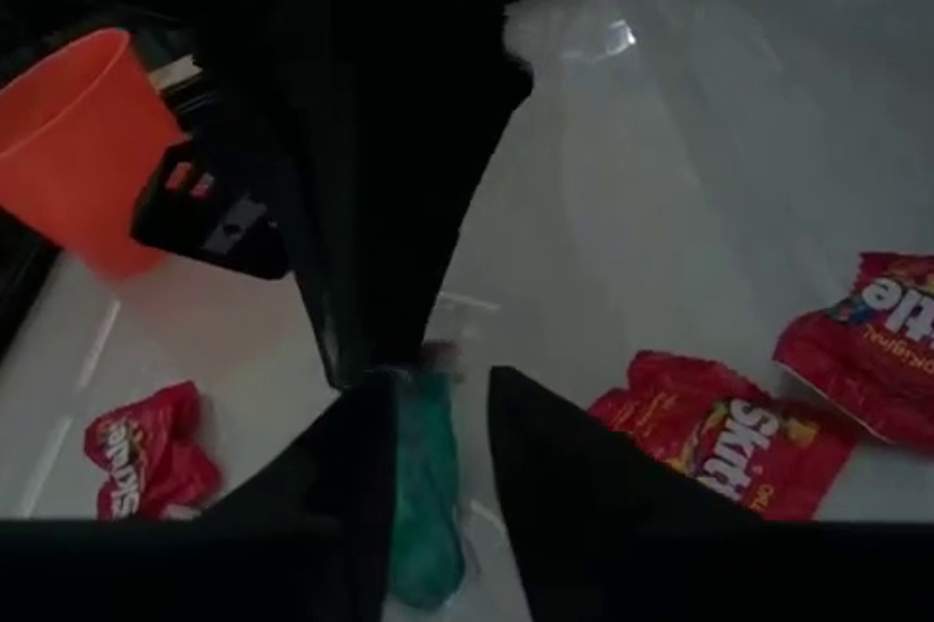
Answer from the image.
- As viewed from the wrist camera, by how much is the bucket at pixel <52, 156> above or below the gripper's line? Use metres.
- Jog 0.005 meters up.
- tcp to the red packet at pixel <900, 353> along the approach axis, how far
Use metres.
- Roughly 0.066 meters.
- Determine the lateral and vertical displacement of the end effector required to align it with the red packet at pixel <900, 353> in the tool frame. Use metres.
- It's 0.136 meters to the right and 0.023 meters down.
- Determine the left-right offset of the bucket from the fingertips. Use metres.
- Around 0.212 meters to the left.
